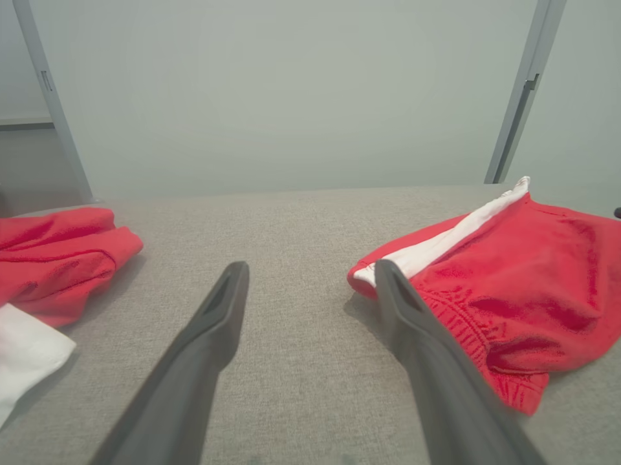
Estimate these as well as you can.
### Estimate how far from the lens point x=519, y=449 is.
4.8 cm

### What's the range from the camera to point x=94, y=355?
20.2 cm

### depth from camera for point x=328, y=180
77.1 cm

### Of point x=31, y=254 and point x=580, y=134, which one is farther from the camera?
Point x=580, y=134

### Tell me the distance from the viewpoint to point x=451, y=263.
21.6 cm

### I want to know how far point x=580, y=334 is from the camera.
20.4 cm

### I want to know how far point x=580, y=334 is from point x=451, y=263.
10.0 cm

